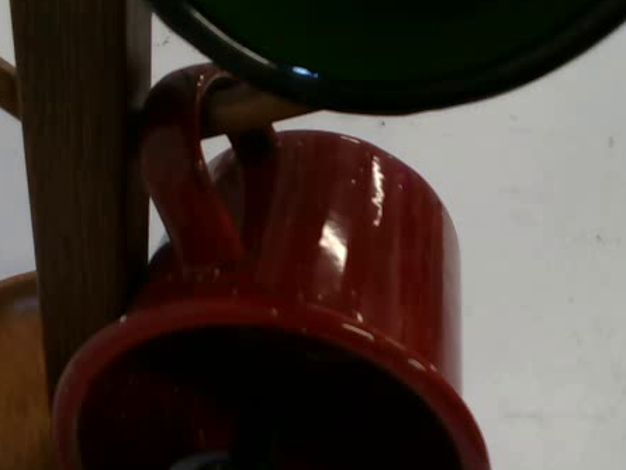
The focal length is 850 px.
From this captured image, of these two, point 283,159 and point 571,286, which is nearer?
point 283,159

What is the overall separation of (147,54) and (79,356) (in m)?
0.066

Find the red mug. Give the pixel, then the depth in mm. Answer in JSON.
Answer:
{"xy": [322, 329], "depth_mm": 172}

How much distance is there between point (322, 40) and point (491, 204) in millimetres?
305

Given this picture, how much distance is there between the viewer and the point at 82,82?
0.567 ft

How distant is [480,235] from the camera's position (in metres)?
0.409

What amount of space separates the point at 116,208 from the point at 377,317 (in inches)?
2.54

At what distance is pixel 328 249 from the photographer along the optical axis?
0.623 feet

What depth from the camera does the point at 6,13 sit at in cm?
49.7

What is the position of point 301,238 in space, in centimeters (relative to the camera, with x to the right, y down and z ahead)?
(-0.3, 0.1, 19.1)

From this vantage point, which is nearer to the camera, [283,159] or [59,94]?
[59,94]

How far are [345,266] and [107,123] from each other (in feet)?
0.194

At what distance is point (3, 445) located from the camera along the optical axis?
10.56 inches

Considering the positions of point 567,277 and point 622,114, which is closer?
point 567,277

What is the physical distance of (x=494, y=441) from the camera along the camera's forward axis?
1.037 feet

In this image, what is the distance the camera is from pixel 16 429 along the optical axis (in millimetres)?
273

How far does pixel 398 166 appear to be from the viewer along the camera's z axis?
0.757 feet

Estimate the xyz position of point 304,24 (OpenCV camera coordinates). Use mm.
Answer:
(-1, -34, 139)
